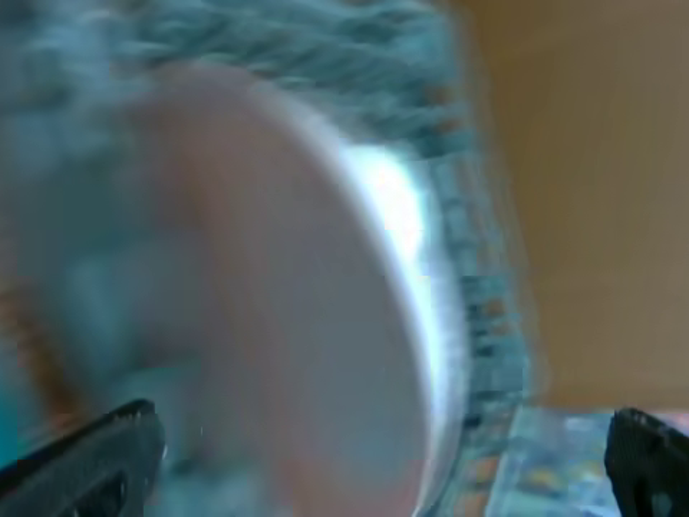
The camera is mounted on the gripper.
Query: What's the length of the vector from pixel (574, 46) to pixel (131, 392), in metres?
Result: Just about 0.707 m.
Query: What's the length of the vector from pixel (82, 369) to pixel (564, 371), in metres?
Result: Just about 0.737 m.
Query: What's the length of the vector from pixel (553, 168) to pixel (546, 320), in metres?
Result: Just about 0.253 m.
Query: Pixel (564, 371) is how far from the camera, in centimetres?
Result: 76.1 cm, roughly.
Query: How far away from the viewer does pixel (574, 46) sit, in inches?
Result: Somewhere near 25.5 in.
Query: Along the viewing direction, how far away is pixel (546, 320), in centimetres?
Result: Roughly 75.9 cm from the viewpoint.
